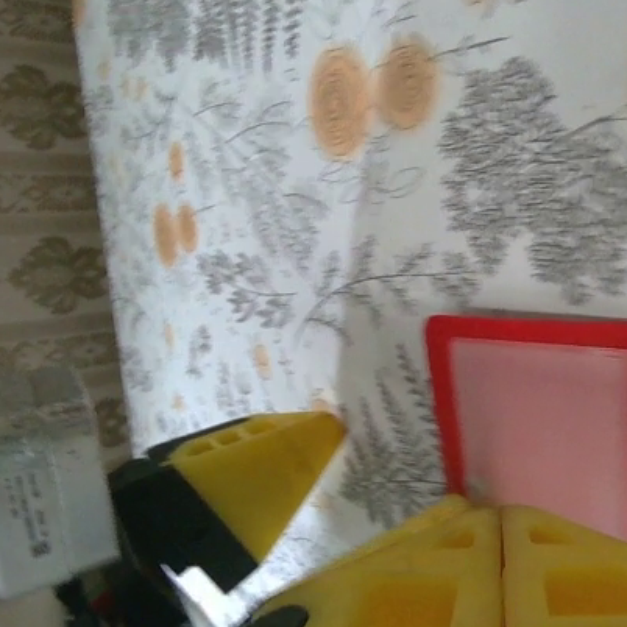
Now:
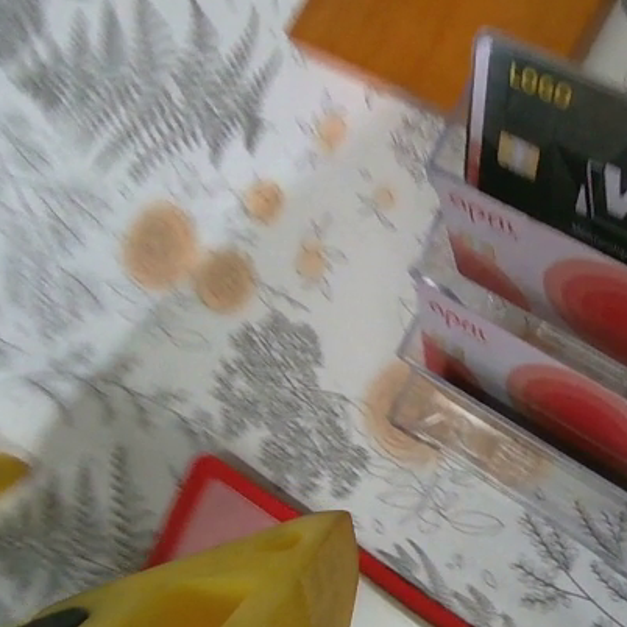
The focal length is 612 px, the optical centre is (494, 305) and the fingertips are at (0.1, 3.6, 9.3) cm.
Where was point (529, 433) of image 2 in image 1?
out of view
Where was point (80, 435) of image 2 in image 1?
[364, 351]
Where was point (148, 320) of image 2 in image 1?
[364, 189]
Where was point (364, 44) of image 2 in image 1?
out of view
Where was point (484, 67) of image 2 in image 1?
out of view
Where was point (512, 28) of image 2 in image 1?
out of view
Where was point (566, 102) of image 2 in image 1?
out of view
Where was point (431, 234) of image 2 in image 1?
out of view
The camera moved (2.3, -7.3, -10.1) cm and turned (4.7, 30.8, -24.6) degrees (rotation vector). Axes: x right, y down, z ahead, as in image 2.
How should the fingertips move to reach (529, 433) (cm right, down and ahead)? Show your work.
Match in image 1: out of view, so can't triangulate
Depth: about 19.5 cm
Right of the camera = (x - centre x) * depth / focal length = (529 - 494) * 19.5 / 612 = 1.1 cm
Down from the camera = (y - centre y) * depth / focal length = (433 - 305) * 19.5 / 612 = 4.1 cm
Offset = (right, down, depth) - fingertips = (1.1, 4.1, 19.5) - (0.1, 3.6, 9.3) = (1.0, 0.5, 10.2) cm
Would closing now pinch that exact spot? no
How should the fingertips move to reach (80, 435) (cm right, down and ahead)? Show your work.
Match in image 1: (364, 351)
Lens distortion: small
Without the rotation = (364, 351) rotated by (-4.7, -30.8, 24.6) degrees = (-87, 259)
Disparity in y = 259 - 435 = -176 px
Pixels from centre = 259 - 305 = -46 px
Depth = (focal length * move down - pixels from centre * move ahead) / disparity = (612 * (-7.3) - (-46) * (-10.1)) / (-176) = (-4467.6 - 464.6) / (-176) = -4932.2 / (-176) = 28.0 cm
Right of the camera: about -19.2 cm
Down from the camera: about 6.1 cm
Offset = (right, down, depth) - fingertips = (-19.2, 6.1, 28.0) - (0.1, 3.6, 9.3) = (-19.3, 2.5, 18.7) cm
Would closing now pinch that exact spot? no
